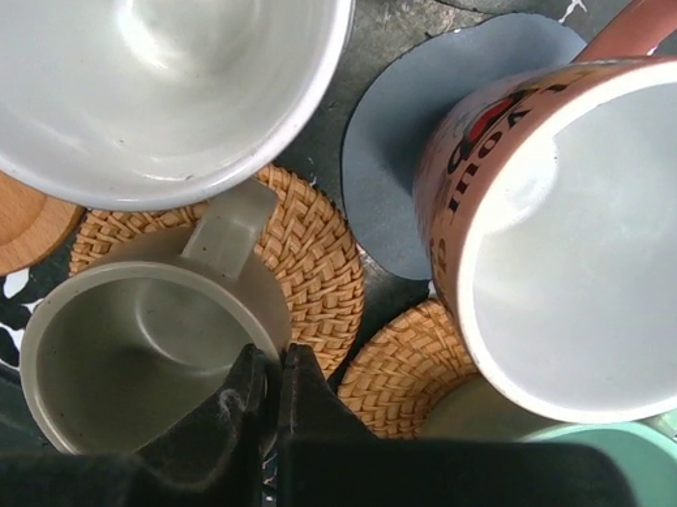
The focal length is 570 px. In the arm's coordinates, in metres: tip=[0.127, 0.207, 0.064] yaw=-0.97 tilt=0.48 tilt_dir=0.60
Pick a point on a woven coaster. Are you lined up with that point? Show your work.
Woven coaster: pixel (308, 252)
Spot straight below the gripper: (281, 289)
Offset right in the image: about 0.009 m
Offset up in the image: about 0.013 m
Image right, in the arm's axes = (cos(yaw), sin(yaw)) = (cos(-0.97), sin(-0.97)) = (0.565, -0.825)
Image up, in the arm's axes = (-sin(yaw), cos(yaw)) = (0.825, 0.565)
Move = offset right * image right + offset up * image up = 0.009 * (0.565, -0.825) + 0.013 * (0.825, 0.565) = (0.016, 0.000) m
Target = tip + move = (0.127, 0.207) + (0.016, 0.000) = (0.143, 0.207) m
Distance to move = sqrt(0.016^2 + 0.000^2) = 0.016 m
Lined up (within 0.02 m)? 0.016 < 0.02, so yes
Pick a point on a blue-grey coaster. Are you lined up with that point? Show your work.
Blue-grey coaster: pixel (515, 43)
Spot straight below the gripper: (281, 289)
Offset right in the image: about 0.071 m
Offset up in the image: about 0.076 m
Image right, in the arm's axes = (cos(yaw), sin(yaw)) = (cos(-0.97), sin(-0.97)) = (0.565, -0.825)
Image up, in the arm's axes = (-sin(yaw), cos(yaw)) = (0.825, 0.565)
Move = offset right * image right + offset up * image up = 0.071 * (0.565, -0.825) + 0.076 * (0.825, 0.565) = (0.103, -0.016) m
Target = tip + move = (0.127, 0.207) + (0.103, -0.016) = (0.230, 0.191) m
Distance to move = sqrt(0.103^2 + (-0.016)^2) = 0.104 m
Lined up (within 0.02 m)? 0.104 >= 0.02, so no
